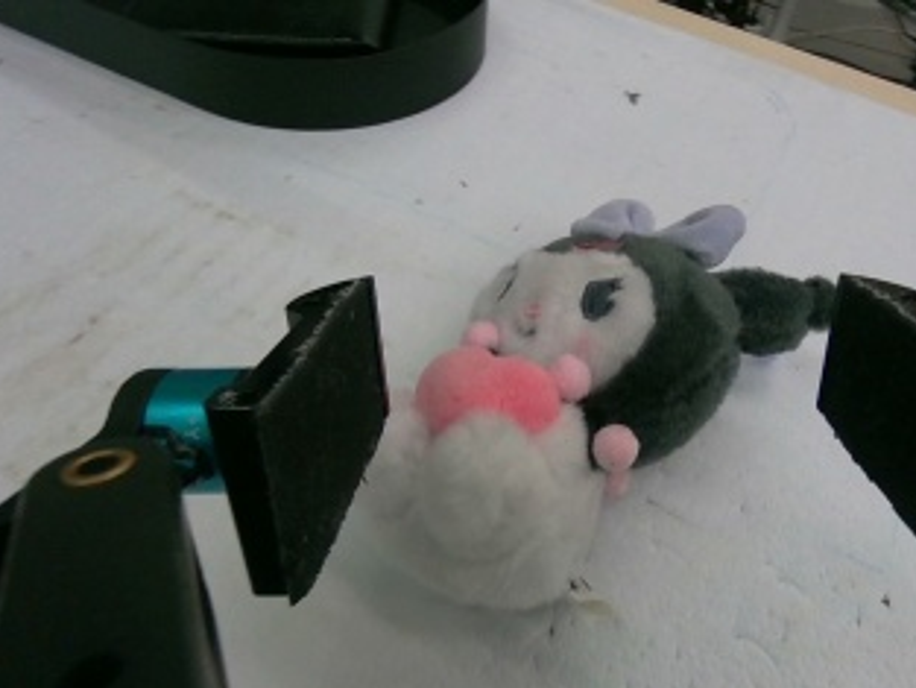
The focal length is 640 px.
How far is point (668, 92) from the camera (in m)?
0.30
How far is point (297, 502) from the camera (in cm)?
7.9
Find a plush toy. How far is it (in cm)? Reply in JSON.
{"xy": [580, 384], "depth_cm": 13.6}
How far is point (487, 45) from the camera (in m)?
0.31
